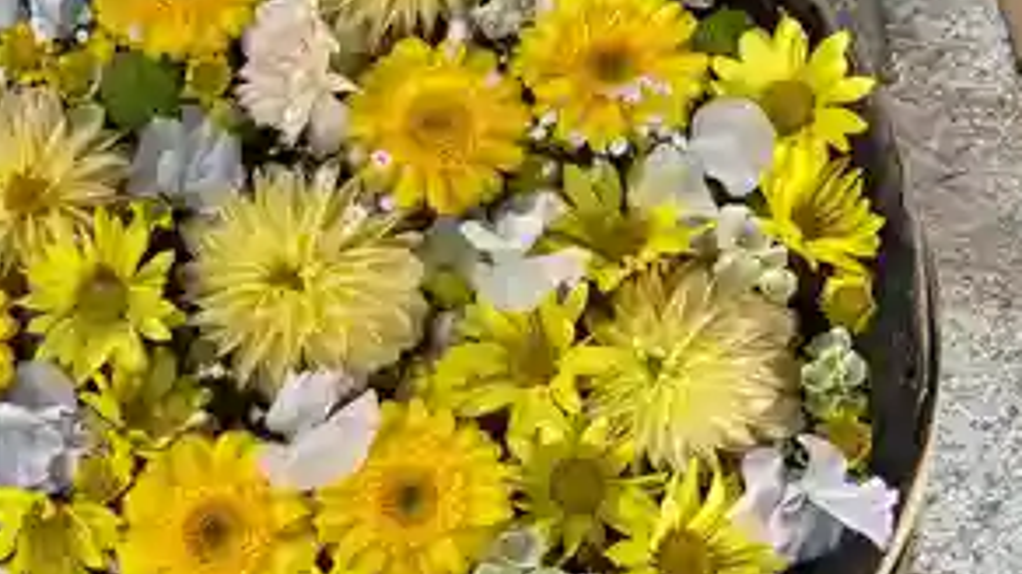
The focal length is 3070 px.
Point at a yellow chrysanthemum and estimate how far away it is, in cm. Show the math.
Position in the image: (306, 281)
Opposite edges: (194, 246), (421, 313)
Apparent span = sqrt((421 - 194)^2 + (313 - 246)^2) = 237 px
Real span ≈ 9.7 cm
Depth = focal length * real span / apparent span = 3070 * 9.7 / 237 = 125.6 cm
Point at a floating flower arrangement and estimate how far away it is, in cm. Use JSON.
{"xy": [355, 348], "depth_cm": 125.6}
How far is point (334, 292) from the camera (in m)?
1.252
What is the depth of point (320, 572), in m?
1.240
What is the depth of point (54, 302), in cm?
125.8
